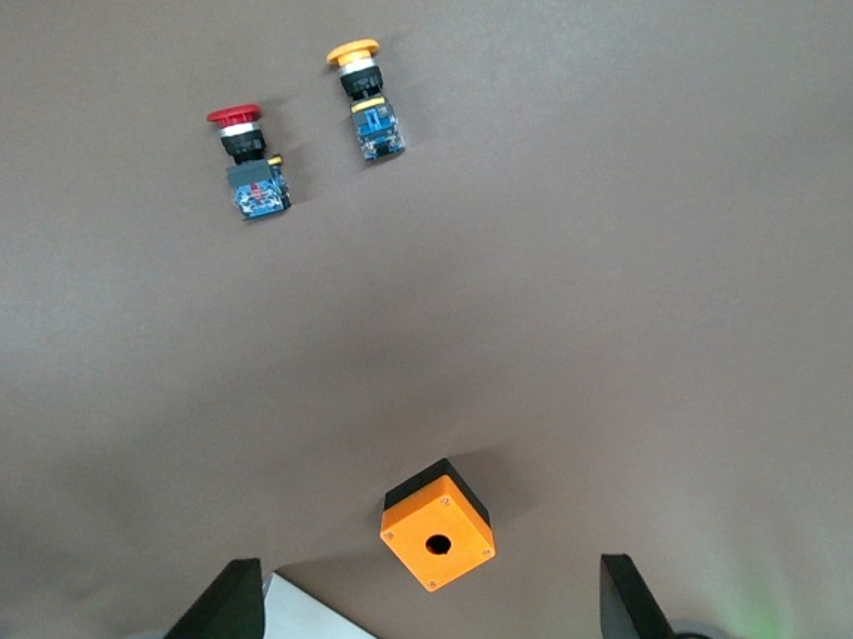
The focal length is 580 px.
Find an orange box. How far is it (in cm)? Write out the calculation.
Location: (433, 525)
Edge pixels: (407, 480), (464, 574)
Apparent size = √((464 − 407)² + (574 − 480)²) = 110 px
True size ≈ 9.8 cm
Depth = focal length × true size ÷ apparent size = 580 × 9.8 ÷ 110 = 51.7 cm
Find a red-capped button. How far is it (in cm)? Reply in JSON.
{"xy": [236, 114], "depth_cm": 40.4}
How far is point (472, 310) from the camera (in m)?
0.493
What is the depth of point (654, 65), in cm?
43.7
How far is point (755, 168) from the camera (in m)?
0.467
